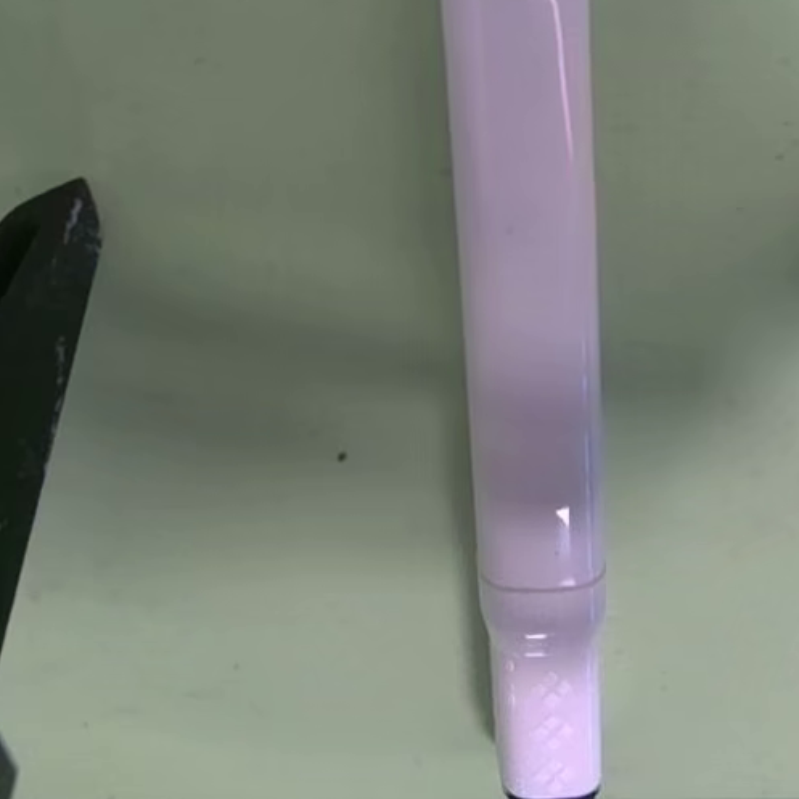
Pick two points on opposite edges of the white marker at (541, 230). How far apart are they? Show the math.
Real span ≈ 1.4 cm
Opposite edges: (461, 236), (594, 227)
Apparent span = √((594 − 461)² + (236 − 227)²) = 133 px
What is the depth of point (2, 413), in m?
0.089
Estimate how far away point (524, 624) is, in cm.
12.3
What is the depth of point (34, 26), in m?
0.112
